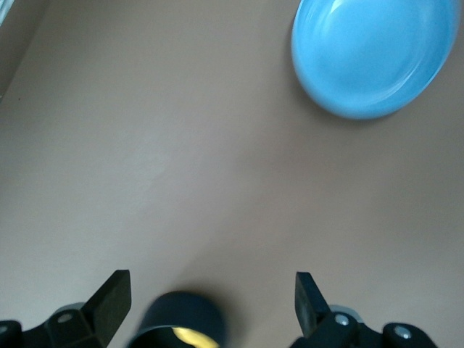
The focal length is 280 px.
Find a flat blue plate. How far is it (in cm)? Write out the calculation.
Location: (373, 55)
Edges: (292, 59), (446, 59)
Size in the image = 446 - 292 = 154 px
True size: about 19.5 cm
Depth = focal length * true size / size in the image = 280 * 19.5 / 154 = 35.5 cm
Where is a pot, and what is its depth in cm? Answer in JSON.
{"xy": [177, 312], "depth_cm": 43.7}
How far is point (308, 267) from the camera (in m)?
0.467
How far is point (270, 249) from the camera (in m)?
0.462
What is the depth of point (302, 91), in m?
0.397
